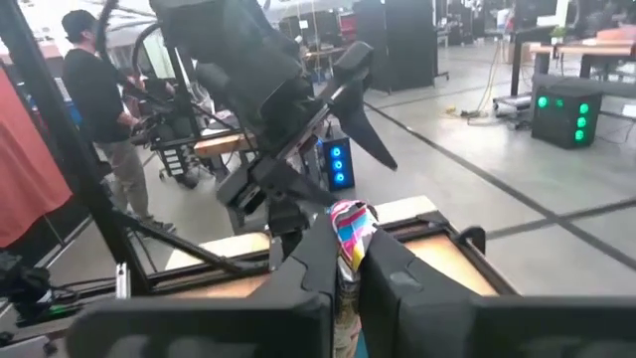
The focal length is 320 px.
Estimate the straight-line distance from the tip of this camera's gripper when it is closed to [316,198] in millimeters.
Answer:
162

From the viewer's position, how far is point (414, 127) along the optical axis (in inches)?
175.75

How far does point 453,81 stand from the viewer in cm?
596.2

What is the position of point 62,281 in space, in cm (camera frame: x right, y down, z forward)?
(-196.9, 81.6, 241.2)

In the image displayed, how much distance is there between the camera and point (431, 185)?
9.540 feet

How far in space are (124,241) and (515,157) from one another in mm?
3439

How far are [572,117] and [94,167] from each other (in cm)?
379.0

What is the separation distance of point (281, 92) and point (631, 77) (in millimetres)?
4092

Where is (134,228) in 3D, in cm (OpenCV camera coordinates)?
(-39.1, 11.1, 67.1)

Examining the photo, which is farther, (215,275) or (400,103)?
(400,103)

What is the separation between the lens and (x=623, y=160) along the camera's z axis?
2.73 meters

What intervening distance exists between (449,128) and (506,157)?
1107 mm

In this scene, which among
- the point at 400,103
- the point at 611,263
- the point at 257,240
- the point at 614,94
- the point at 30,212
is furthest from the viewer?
the point at 400,103

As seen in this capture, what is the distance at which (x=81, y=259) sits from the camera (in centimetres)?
269.3

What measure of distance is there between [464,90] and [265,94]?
599.4cm

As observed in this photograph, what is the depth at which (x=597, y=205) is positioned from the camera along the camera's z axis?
7.348 ft

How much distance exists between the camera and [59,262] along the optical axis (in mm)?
2707

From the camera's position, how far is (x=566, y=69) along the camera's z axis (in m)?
3.56

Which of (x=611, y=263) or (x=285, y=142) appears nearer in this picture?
(x=285, y=142)

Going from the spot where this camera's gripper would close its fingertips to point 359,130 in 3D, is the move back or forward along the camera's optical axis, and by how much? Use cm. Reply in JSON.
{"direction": "forward", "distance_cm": 18.0}

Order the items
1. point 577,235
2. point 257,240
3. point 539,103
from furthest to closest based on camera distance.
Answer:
point 539,103 → point 577,235 → point 257,240

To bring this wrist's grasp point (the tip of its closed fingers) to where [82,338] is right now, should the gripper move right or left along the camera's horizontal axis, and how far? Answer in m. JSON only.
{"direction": "left", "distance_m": 0.036}

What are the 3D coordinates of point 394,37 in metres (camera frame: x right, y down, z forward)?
(1.275, -2.330, 5.326)

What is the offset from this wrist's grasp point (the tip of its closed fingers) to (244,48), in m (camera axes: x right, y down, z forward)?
(-0.071, -0.124, 0.152)

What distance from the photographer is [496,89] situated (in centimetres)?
502.4

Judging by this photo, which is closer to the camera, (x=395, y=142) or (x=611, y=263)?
(x=611, y=263)

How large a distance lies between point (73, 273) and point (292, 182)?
3055mm
